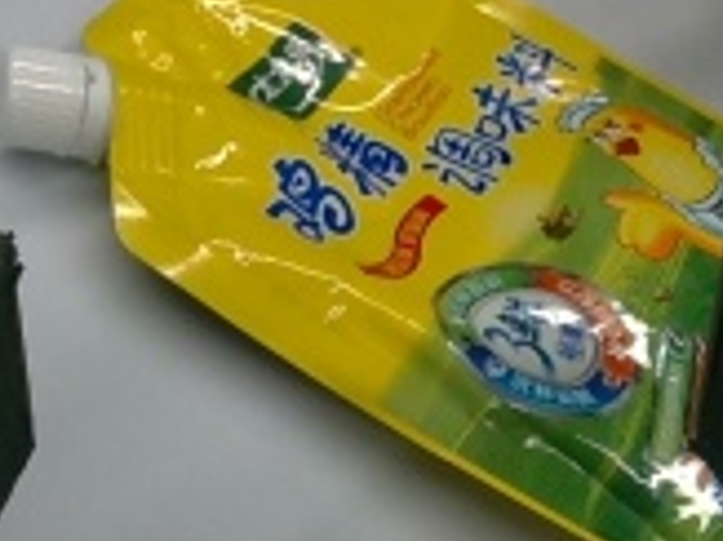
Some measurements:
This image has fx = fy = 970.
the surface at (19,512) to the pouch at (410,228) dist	10.1 cm
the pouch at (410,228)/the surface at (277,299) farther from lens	the pouch at (410,228)
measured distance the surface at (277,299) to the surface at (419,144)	6.7 cm
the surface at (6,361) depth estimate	10.0 cm
